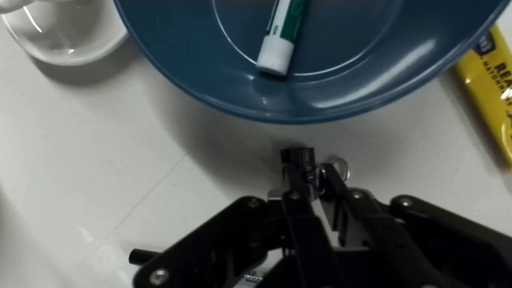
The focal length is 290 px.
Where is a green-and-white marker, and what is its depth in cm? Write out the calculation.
Pixel: (273, 56)
Edges: (267, 30), (295, 38)
Apparent span = √((295 − 267)² + (38 − 30)²) = 29 px
Real span ≈ 1.7 cm
Distance = focal length × real span / apparent span = 290 × 1.7 / 29 = 17.0 cm
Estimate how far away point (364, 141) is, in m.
0.175
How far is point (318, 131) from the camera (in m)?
0.180
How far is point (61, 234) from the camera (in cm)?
23.2
